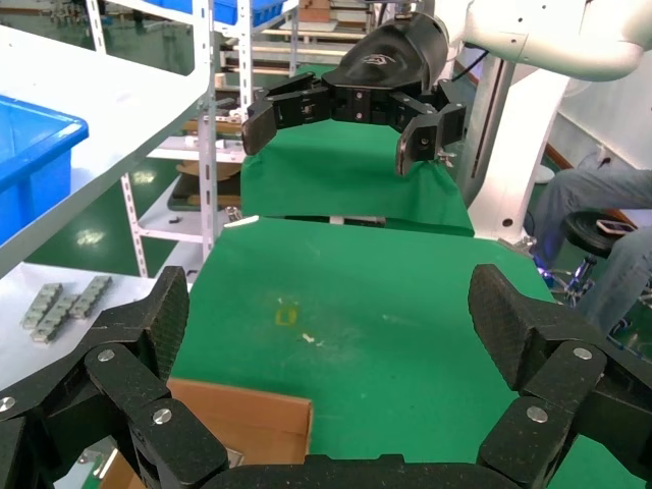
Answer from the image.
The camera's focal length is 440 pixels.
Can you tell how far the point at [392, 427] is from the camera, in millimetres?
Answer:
527 millimetres
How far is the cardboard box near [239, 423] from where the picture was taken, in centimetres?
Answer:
50.7 centimetres
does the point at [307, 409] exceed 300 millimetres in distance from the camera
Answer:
Yes
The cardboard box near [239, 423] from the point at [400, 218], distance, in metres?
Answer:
1.006 metres
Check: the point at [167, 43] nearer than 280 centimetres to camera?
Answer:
No
